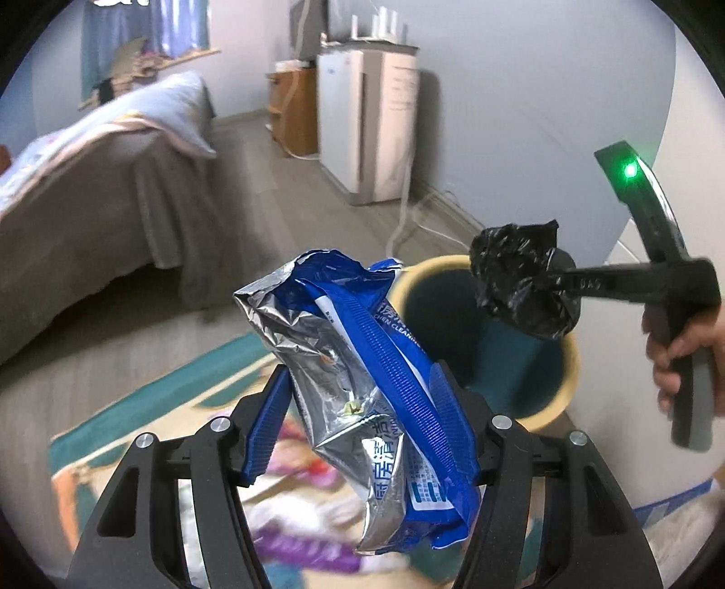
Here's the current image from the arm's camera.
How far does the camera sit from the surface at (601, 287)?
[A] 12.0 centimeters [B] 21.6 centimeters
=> [A] 12.0 centimeters
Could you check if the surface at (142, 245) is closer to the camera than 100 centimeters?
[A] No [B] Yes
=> [B] Yes
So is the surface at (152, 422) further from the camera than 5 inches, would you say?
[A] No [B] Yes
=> [B] Yes
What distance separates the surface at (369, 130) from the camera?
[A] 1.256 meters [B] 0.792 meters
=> [B] 0.792 meters
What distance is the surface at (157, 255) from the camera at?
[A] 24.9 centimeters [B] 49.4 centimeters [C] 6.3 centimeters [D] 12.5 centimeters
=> [B] 49.4 centimeters
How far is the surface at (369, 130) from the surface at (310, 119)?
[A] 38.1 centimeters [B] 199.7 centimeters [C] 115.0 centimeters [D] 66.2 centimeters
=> [D] 66.2 centimeters
